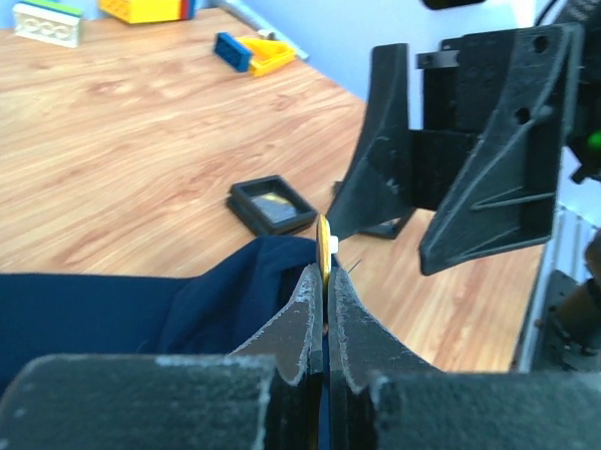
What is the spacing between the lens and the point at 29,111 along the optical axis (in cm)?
46.5

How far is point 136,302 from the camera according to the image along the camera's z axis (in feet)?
1.129

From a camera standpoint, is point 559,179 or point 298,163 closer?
point 559,179

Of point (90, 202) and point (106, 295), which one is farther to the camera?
point (90, 202)

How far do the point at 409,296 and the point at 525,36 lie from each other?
30.5cm

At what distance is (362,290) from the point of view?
43.2 centimetres

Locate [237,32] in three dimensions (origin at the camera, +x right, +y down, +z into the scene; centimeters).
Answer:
(-11.0, -33.9, 77.1)

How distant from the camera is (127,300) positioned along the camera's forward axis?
1.124 feet

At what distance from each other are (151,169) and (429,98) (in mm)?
310

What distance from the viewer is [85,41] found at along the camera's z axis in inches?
23.33

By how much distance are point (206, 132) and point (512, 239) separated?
0.414 m

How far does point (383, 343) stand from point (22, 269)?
0.342 meters

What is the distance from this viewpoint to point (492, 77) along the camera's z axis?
0.208 m

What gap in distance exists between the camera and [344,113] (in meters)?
0.689

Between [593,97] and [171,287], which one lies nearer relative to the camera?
[593,97]

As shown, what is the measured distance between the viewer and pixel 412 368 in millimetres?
68

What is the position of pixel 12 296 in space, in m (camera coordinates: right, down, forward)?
(-0.202, 0.050, 0.317)

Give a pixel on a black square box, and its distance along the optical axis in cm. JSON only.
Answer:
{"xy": [272, 202], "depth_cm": 46.2}
